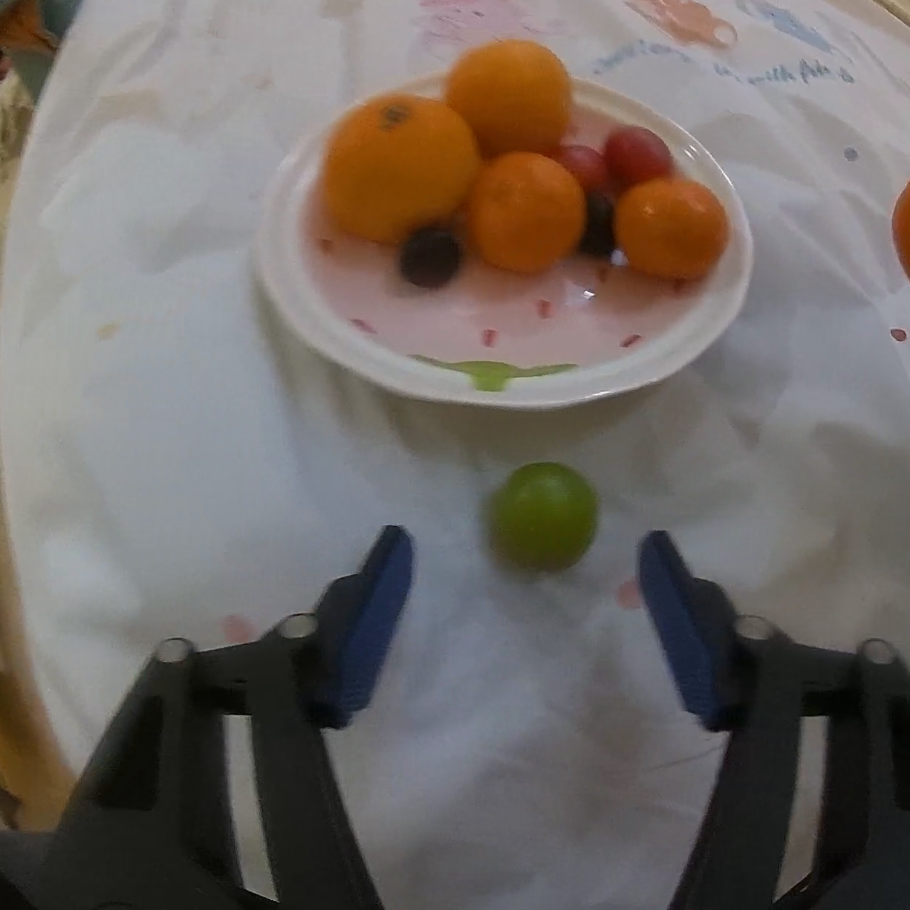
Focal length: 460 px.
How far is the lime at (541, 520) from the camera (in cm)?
13.5
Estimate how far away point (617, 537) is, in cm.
14.3
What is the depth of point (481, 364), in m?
0.146
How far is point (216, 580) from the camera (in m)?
0.113
